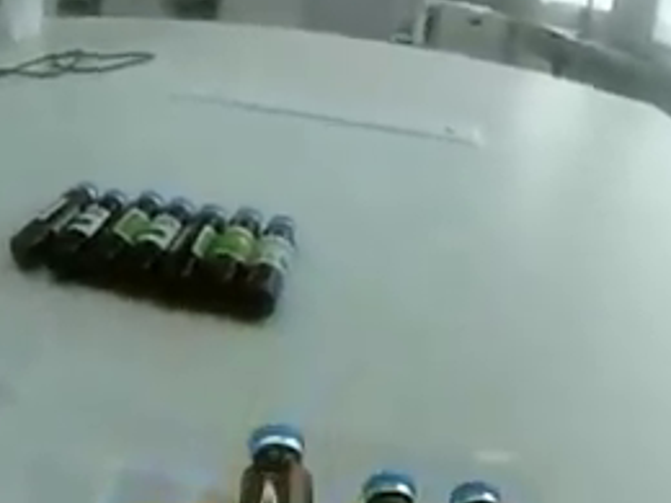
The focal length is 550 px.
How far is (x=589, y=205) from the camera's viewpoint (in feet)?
1.308

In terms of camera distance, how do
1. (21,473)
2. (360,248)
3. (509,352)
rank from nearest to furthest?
(21,473), (509,352), (360,248)

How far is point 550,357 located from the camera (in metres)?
0.228

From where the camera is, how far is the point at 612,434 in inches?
7.40

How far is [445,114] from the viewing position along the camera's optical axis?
0.561 m

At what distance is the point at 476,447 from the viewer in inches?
7.04

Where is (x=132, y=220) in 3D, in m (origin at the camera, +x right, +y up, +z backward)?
(-0.098, 0.015, -0.251)

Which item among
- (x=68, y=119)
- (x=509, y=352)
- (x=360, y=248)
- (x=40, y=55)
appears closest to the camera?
(x=509, y=352)

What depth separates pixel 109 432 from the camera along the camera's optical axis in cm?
16.2

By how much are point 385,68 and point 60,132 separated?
0.480m

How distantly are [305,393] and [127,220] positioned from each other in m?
0.125

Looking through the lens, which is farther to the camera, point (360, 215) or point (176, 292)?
point (360, 215)

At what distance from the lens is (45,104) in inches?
18.52

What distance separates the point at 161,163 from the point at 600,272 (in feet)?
0.974

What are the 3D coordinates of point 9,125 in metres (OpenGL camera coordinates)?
(-0.288, 0.115, -0.411)

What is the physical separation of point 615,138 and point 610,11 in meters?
2.319

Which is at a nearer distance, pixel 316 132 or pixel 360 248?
pixel 360 248

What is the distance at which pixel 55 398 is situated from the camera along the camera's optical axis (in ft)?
0.556

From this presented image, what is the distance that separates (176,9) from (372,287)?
428.3 centimetres

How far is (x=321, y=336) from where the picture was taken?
22.2 centimetres

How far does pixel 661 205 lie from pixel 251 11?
1.287 metres

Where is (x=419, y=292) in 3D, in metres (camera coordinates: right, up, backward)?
(0.041, -0.020, -0.260)

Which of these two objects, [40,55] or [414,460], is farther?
[40,55]
